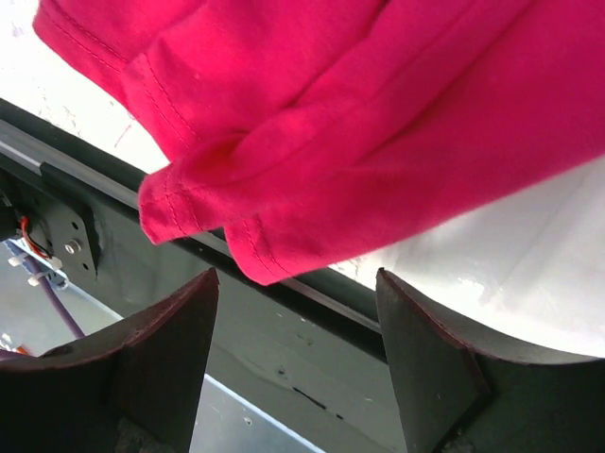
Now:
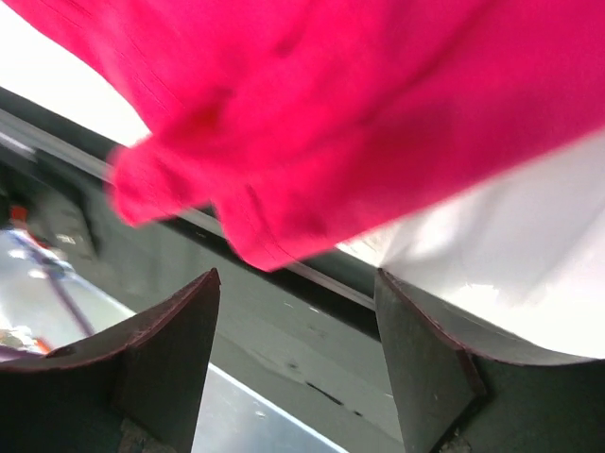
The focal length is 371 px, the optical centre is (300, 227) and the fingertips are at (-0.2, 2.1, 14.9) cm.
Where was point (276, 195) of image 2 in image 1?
[279, 221]
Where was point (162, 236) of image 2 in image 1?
[163, 249]
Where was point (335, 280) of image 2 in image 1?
[322, 294]
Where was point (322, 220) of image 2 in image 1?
[318, 243]
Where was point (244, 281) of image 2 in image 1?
[240, 293]
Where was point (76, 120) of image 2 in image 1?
[84, 138]
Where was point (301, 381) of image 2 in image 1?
[287, 387]
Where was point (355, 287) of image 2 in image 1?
[341, 300]
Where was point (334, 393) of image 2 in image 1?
[318, 397]
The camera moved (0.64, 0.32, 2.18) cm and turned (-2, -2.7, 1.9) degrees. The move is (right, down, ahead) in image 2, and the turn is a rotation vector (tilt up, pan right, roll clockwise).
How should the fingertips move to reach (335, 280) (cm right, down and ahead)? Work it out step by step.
Same point in image 1: (322, 294)
Lens distortion: small
Corrected for the turn = (322, 294) rotated by (2, 2.7, -1.9) degrees = (341, 280)
Shift in x = 341 - 335 = 6 px, too small to triangulate
Depth: about 16.7 cm
Right of the camera = (x - centre x) * depth / focal length = (335 - 300) * 16.7 / 371 = 1.6 cm
Down from the camera = (y - centre y) * depth / focal length = (280 - 227) * 16.7 / 371 = 2.4 cm
Offset = (right, down, depth) - fingertips = (1.6, 2.4, 16.7) - (-0.2, 2.1, 14.9) = (1.8, 0.3, 1.8) cm
Between the fingers? maybe
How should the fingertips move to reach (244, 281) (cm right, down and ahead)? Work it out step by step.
Same point in image 1: (240, 293)
Lens distortion: small
Corrected for the turn = (240, 293) rotated by (2, 2.7, -1.9) degrees = (260, 281)
Shift in x = 260 - 244 = 16 px
Pixels from centre = 260 - 300 = -40 px
Depth = (focal length * move right - pixels from centre * move ahead) / shift = (371 * 0.64 - (-40) * 2.18) / 16 = (237.44 - (-87.2)) / 16 = 324.64 / 16 = 20.3 cm
Right of the camera = (x - centre x) * depth / focal length = (244 - 300) * 20.3 / 371 = -3.1 cm
Down from the camera = (y - centre y) * depth / focal length = (281 - 227) * 20.3 / 371 = 3.0 cm
Offset = (right, down, depth) - fingertips = (-3.1, 3.0, 20.3) - (-0.2, 2.1, 14.9) = (-2.9, 0.9, 5.4) cm
Between the fingers? no
